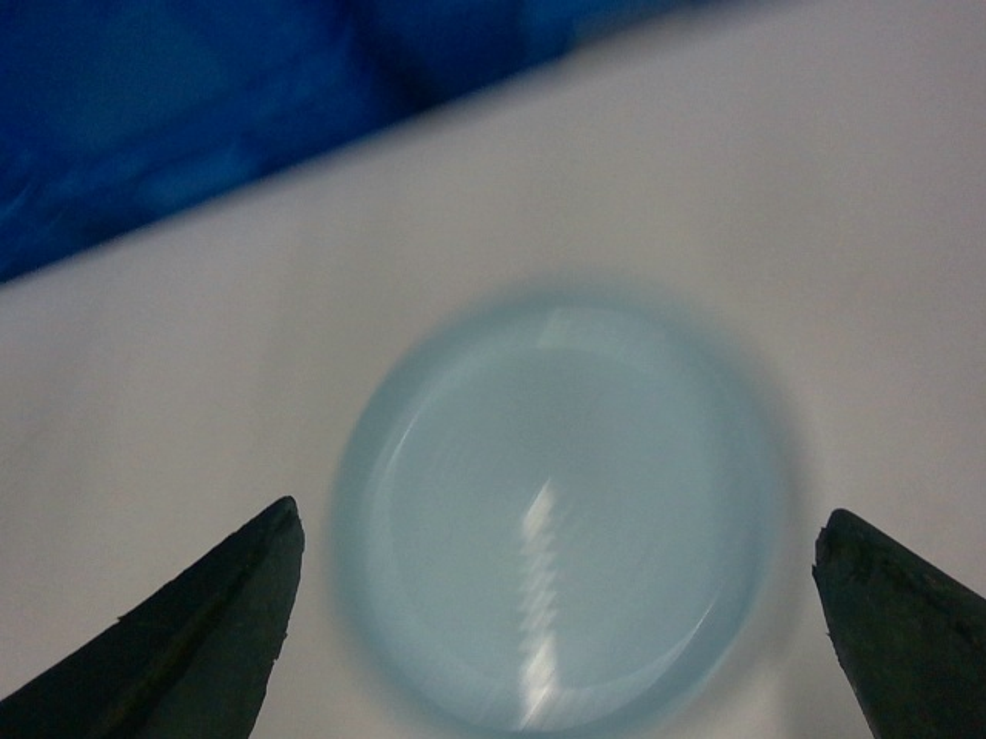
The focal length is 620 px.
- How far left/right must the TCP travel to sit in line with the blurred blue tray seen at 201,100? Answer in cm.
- My estimate is 22.1cm to the left.
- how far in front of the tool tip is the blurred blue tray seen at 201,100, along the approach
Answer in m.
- Looks like 0.378m.
